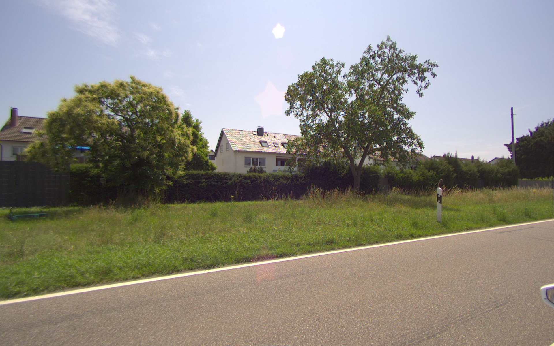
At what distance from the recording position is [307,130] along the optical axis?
2209cm

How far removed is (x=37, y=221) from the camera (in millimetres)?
7736

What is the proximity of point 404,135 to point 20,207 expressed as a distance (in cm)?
2112

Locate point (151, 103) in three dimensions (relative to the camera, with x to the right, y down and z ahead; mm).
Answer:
(-5091, -2753, 11305)

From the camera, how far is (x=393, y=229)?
758 centimetres

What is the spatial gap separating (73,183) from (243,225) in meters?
11.0

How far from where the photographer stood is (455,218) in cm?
980

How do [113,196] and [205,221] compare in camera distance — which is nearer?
[205,221]

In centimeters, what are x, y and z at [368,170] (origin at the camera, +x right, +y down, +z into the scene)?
(752, -37, 2380)

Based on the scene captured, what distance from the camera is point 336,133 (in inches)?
763

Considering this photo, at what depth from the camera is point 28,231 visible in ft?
20.8

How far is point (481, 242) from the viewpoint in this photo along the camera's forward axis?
22.3ft

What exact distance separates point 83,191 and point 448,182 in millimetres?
30461

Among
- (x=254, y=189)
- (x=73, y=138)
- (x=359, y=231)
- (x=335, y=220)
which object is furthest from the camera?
(x=254, y=189)

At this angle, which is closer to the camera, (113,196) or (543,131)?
(113,196)

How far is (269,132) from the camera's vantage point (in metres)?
55.9

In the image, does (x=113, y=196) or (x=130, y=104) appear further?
(x=113, y=196)

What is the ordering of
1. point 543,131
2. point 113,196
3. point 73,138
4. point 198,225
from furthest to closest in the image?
1. point 543,131
2. point 113,196
3. point 73,138
4. point 198,225

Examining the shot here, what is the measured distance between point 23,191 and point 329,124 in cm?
1577

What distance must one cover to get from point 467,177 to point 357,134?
61.9 ft

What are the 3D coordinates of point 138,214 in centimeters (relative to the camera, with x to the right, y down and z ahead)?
(-411, 111, 827)

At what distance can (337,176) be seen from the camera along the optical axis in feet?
72.0

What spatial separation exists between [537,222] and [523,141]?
153 feet
